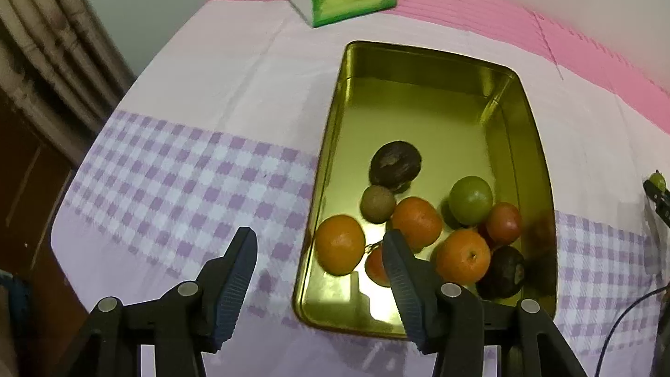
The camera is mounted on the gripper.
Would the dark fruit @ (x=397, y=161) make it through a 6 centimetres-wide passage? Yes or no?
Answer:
yes
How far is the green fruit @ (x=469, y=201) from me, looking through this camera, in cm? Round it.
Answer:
approximately 18 centimetres
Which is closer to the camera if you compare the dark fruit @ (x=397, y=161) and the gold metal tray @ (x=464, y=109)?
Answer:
the dark fruit
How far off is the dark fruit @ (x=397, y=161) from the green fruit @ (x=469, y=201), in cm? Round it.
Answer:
approximately 6 centimetres
